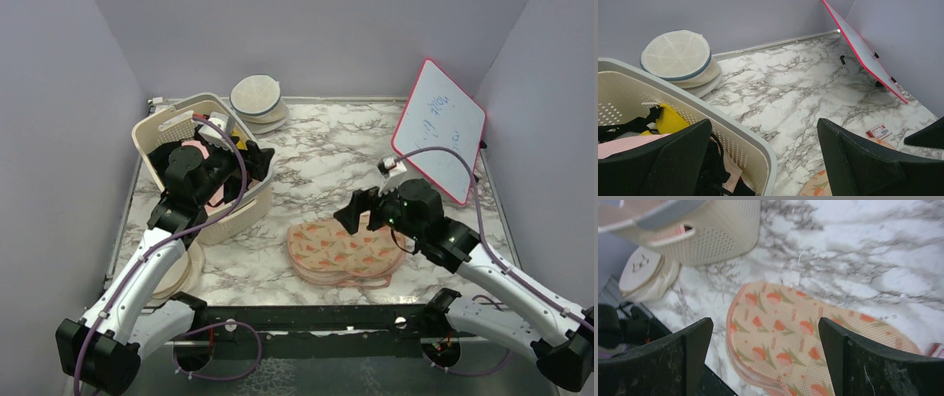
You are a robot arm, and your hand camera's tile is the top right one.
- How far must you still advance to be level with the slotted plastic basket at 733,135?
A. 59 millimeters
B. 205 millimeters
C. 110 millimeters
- A. 59 millimeters
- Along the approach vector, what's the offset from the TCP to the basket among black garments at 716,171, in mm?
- 11 millimeters.
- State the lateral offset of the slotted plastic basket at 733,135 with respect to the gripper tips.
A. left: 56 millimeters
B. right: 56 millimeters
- A. left: 56 millimeters
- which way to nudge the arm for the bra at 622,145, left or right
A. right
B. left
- B. left
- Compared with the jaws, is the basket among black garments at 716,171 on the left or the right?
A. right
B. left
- B. left
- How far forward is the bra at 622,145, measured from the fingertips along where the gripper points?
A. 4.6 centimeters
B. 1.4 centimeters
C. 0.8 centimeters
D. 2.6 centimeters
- A. 4.6 centimeters
